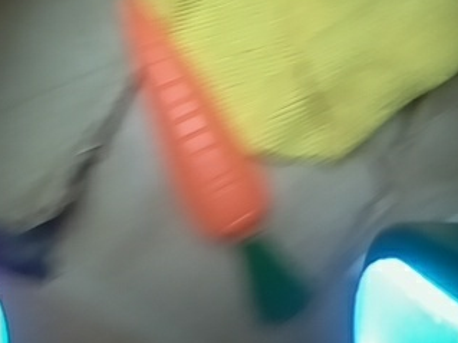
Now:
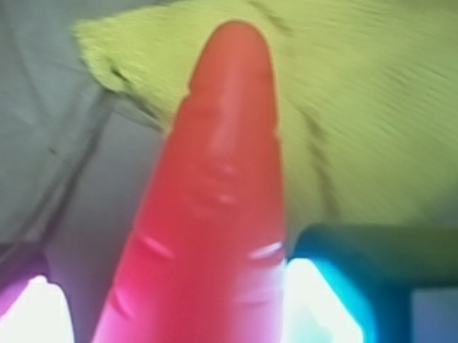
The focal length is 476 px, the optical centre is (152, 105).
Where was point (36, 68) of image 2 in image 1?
[100, 27]
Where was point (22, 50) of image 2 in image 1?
[91, 16]
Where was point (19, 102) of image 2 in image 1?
[87, 52]
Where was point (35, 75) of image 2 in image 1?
[99, 33]
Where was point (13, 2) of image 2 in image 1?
out of view
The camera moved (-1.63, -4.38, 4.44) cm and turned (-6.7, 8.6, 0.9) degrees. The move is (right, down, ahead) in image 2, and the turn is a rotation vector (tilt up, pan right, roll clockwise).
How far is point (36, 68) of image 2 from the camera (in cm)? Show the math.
Same point in image 1: (100, 27)
Lens distortion: small
With the camera's turn undone = (100, 27) rotated by (6.7, -8.6, -0.9) degrees = (22, -33)
Parallax in y = -33 − 68 = -101 px
Pixels from centre = -33 − 105 = -138 px
Depth = (focal length × move down − pixels from centre × move ahead) / parallax = (476 × (-4.38) − (-138) × 4.44) / (-101) = (-2084.88 − (-612.72)) / (-101) = -1472.16 / (-101) = 14.6 cm
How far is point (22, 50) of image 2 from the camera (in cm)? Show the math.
Same point in image 1: (91, 16)
Lens distortion: small
With the camera's turn undone = (91, 16) rotated by (6.7, -8.6, -0.9) degrees = (11, -46)
Parallax in y = -46 − 50 = -96 px
Pixels from centre = -46 − 105 = -151 px
Depth = (focal length × move down − pixels from centre × move ahead) / parallax = (476 × (-4.38) − (-151) × 4.44) / (-96) = (-2084.88 − (-670.44)) / (-96) = -1414.44 / (-96) = 14.7 cm
